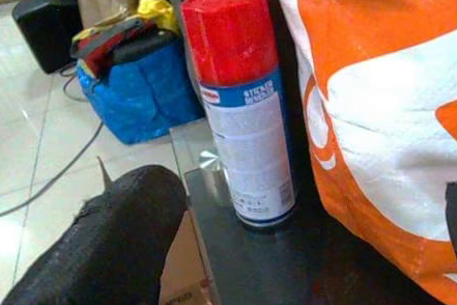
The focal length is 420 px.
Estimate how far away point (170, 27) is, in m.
1.33
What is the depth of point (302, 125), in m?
0.34
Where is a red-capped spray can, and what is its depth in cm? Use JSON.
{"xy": [228, 25], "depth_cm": 25.5}
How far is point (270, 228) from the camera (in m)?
0.36
